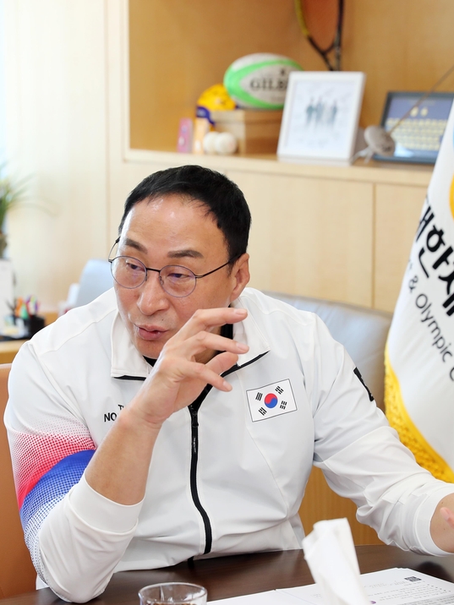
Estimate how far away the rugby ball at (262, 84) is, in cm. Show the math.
Endpoints: (226, 69), (301, 69)
Actual size ≈ 26.9 cm
Apparent size = 301 - 226 = 75 px
Focal length ≈ 1090 px
Depth = focal length * actual size / apparent size = 1090 * 26.9 / 75 = 390.9 cm
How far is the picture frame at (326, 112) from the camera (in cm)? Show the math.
Endpoints: (321, 71), (321, 162)
Actual size ≈ 30.2 cm
Apparent size = 162 - 71 = 91 px
Depth = focal length * actual size / apparent size = 1090 * 30.2 / 91 = 361.7 cm
